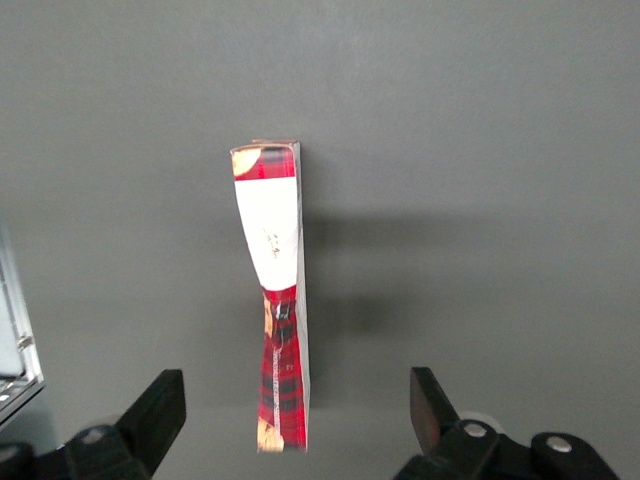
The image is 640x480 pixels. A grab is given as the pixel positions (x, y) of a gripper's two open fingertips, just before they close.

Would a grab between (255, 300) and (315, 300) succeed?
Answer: Yes

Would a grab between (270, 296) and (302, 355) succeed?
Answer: No

